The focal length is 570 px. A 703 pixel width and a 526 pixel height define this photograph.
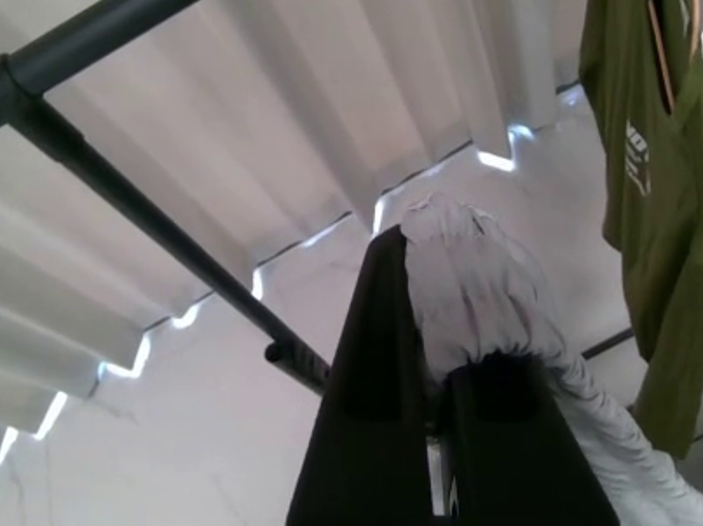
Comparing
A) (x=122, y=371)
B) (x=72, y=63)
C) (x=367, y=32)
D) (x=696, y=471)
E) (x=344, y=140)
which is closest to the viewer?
(x=72, y=63)

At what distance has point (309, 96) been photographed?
1246mm

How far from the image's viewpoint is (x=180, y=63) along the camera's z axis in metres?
1.085

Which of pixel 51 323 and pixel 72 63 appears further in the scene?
pixel 51 323

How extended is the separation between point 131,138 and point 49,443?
967 millimetres

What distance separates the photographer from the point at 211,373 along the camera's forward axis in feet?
5.017

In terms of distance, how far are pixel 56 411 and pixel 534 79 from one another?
1598mm

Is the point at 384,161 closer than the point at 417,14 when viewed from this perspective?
No

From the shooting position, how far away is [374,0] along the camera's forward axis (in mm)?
1137

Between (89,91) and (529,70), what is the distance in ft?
3.193

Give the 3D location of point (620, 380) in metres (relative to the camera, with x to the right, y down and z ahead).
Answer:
(0.556, 0.244, 1.152)

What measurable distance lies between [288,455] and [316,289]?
435 millimetres

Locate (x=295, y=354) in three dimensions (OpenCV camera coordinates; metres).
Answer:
(-0.061, 0.102, 0.630)

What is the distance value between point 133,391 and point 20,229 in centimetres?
57.6

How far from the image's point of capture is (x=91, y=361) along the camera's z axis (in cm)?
161.2

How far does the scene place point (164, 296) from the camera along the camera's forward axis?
5.176 feet

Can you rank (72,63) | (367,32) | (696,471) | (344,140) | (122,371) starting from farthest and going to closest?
(122,371) → (344,140) → (367,32) → (696,471) → (72,63)

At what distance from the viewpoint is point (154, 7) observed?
0.297m

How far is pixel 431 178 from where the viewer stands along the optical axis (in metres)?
1.578

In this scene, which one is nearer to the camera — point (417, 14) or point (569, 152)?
point (417, 14)

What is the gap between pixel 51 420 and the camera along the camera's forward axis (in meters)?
1.642

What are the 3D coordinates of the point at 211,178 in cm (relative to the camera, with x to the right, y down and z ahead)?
(-32.7, -19.8, 133.8)

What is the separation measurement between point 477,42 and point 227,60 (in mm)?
538
